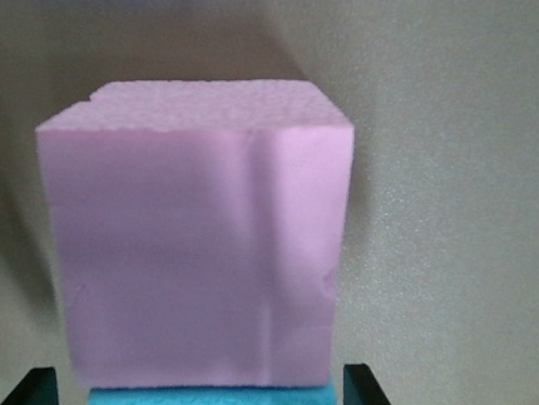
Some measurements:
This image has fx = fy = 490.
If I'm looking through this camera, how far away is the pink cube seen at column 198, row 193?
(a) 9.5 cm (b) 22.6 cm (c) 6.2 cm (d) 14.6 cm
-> a
